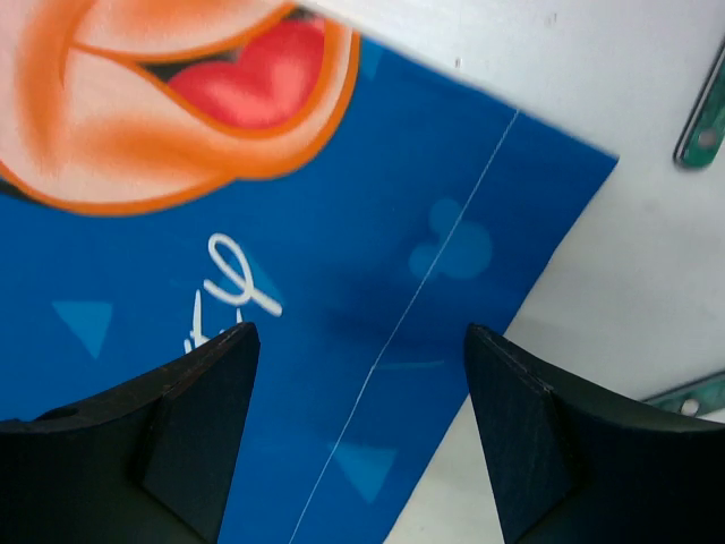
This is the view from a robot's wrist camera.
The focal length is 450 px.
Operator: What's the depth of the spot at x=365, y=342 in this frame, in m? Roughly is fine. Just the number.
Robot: 0.21
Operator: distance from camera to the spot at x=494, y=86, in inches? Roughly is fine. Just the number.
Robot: 7
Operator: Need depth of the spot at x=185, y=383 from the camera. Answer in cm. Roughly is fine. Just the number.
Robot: 9
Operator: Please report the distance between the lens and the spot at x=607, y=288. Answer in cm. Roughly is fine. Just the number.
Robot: 19
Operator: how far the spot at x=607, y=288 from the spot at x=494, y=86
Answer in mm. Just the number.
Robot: 97
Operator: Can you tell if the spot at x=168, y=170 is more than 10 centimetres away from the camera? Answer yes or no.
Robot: yes
